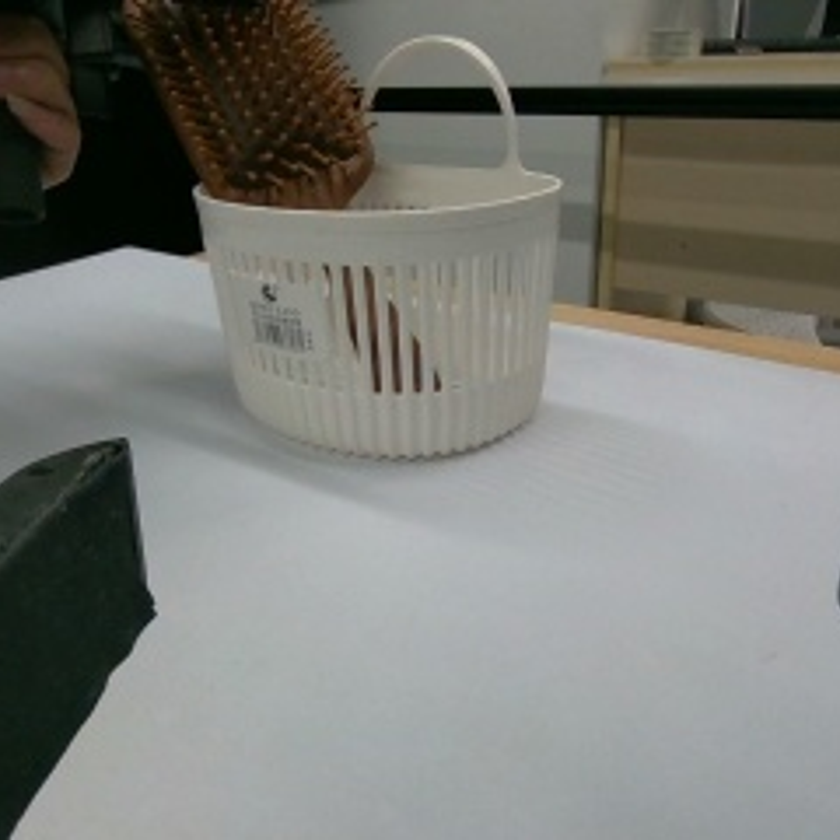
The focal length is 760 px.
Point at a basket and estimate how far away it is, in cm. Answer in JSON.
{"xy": [383, 295], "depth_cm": 27.5}
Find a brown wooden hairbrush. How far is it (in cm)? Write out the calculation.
Pixel: (253, 85)
Opposite edges: (176, 132), (337, 56)
Size in the image = √((337 − 176)² + (132 − 56)²) = 178 px
True size ≈ 7.8 cm
Depth = focal length × true size ÷ size in the image = 760 × 7.8 ÷ 178 = 33.3 cm
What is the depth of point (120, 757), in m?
0.18
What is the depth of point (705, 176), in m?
1.34
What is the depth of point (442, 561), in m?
0.25
